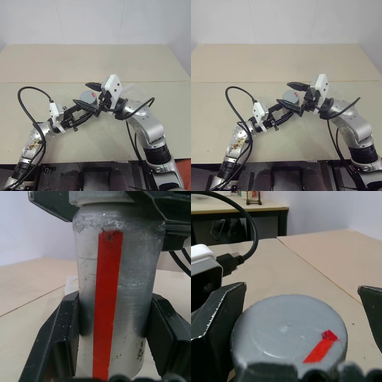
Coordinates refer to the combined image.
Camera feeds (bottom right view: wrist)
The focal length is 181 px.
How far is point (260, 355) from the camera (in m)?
0.062
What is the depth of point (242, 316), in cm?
7.7
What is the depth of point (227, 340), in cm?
7.2
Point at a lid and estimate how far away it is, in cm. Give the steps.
Position in the image: (289, 334)
Endpoints: (236, 324), (347, 344)
Size in the image = sqrt((347 - 236)**2 + (344 - 324)**2) = 113 px
Actual size ~ 4.5 cm
Distance = focal length * actual size / size in the image = 181 * 4.5 / 113 = 7.2 cm
